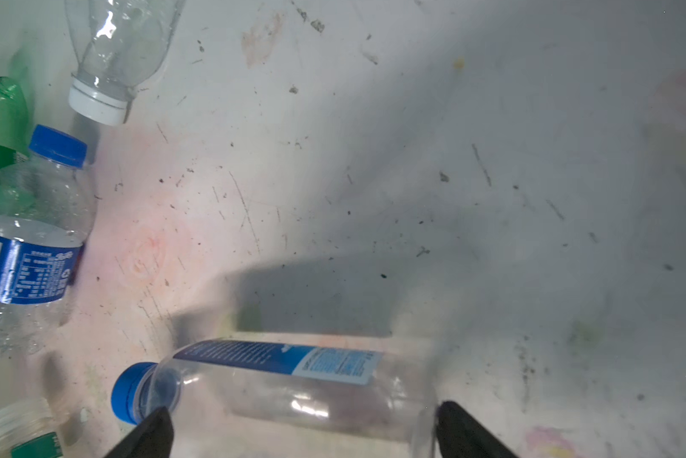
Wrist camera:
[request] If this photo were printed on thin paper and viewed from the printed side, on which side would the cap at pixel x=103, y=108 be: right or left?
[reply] left
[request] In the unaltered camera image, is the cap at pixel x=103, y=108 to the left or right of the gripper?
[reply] left
